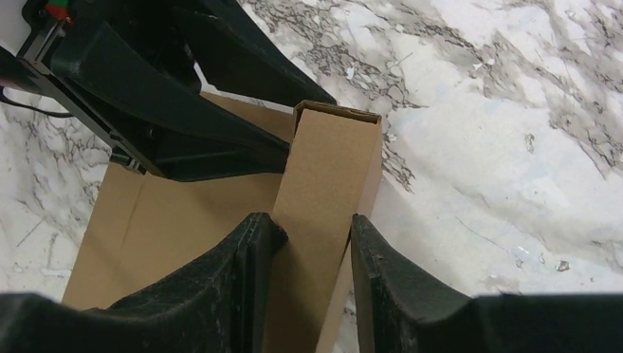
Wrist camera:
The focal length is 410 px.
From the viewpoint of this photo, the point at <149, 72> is 151 mm away.
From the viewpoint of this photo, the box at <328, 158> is 150 mm away.
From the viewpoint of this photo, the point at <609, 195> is 247 mm away.
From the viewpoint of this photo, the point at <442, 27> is 280 mm away.
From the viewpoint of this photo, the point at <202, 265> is 96 mm away.
